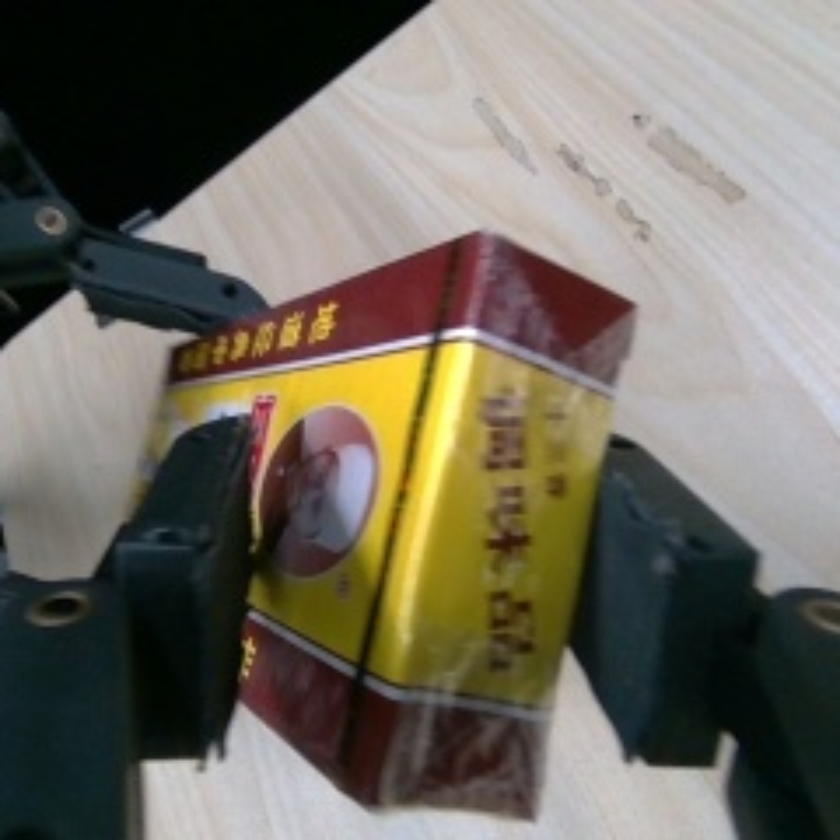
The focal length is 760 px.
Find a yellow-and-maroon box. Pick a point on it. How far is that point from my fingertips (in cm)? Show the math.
Where the fingertips would meet: pixel (384, 464), depth ≈ 11.2 cm
Yellow-and-maroon box: pixel (421, 379), depth ≈ 8.0 cm
Ahead = object depth − fingertip depth = 8.0 − 11.2 = -3.2 cm
Right of the fingertips ≈ 0.1 cm
Down from the fingertips ≈ -1.1 cm
Straight-line distance = √(ahead² + right² + down²) = √((-3.2)² + 0.1² + (-1.1)²) = 3.4 cm
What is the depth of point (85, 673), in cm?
6.1
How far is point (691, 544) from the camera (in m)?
0.070
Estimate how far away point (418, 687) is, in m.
0.074
